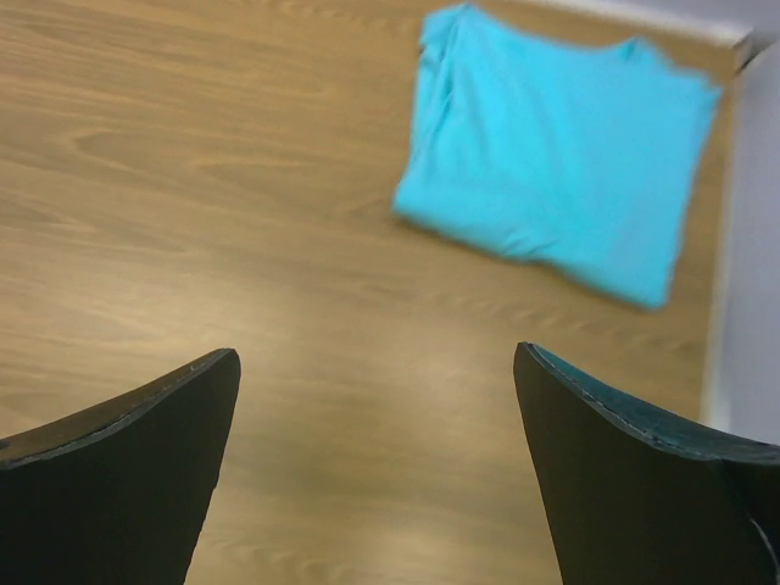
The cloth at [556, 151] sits twelve inches from the gripper's fingertips.
